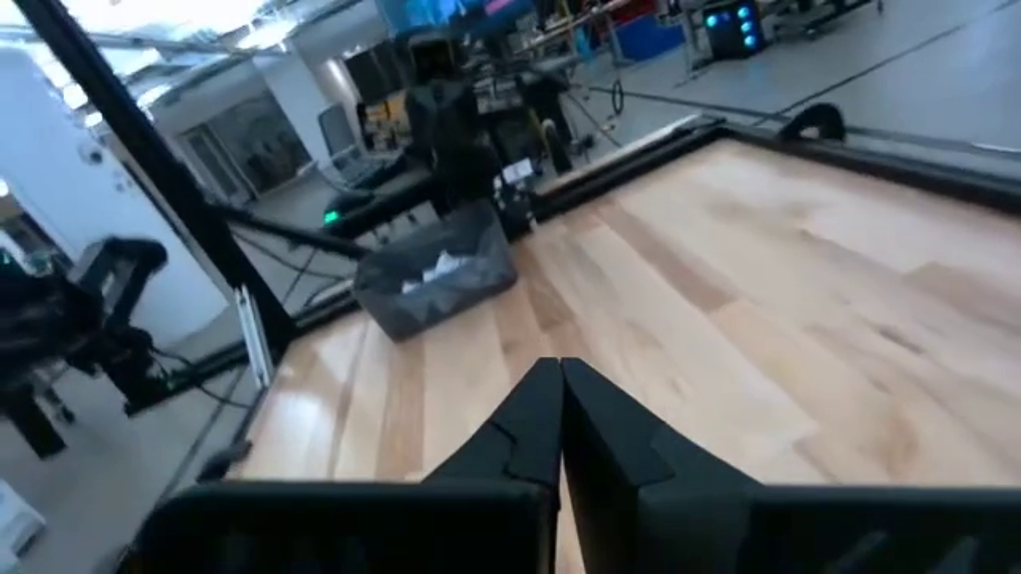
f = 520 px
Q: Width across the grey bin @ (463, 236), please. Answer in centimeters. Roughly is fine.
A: 19
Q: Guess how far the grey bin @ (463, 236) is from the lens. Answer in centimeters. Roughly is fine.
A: 73
